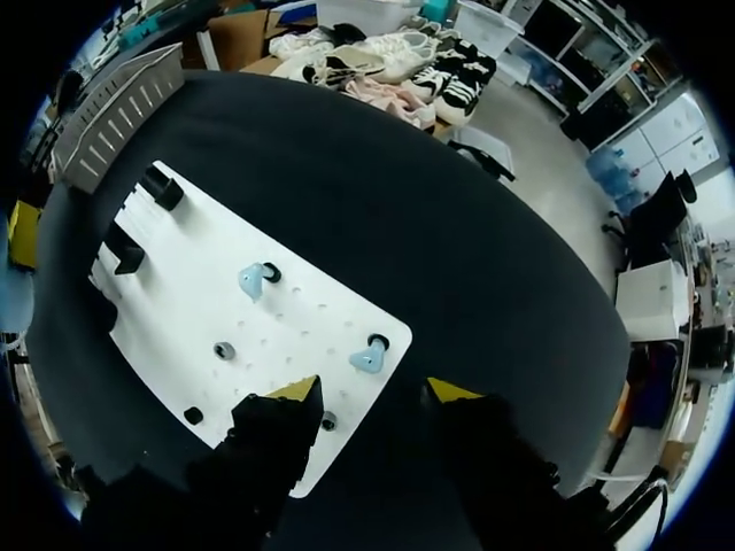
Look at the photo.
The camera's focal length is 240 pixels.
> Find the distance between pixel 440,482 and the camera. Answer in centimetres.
14.7
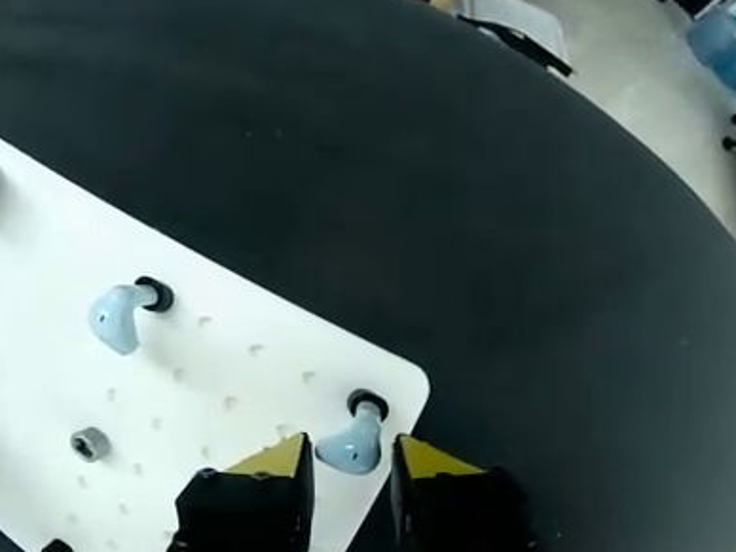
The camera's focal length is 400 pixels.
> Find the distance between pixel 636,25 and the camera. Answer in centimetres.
137.5
